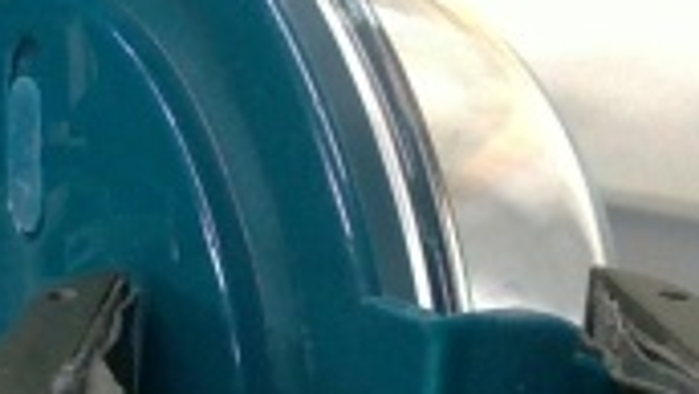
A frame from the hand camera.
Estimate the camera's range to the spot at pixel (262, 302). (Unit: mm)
84 mm.
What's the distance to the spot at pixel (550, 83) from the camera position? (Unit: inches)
Depth: 14.1 in.
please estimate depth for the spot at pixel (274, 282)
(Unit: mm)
83 mm, roughly.
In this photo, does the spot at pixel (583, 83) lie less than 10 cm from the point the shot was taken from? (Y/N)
N
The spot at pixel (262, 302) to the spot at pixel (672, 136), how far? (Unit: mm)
Approximately 262 mm.
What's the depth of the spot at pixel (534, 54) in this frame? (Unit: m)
Around 0.371 m.
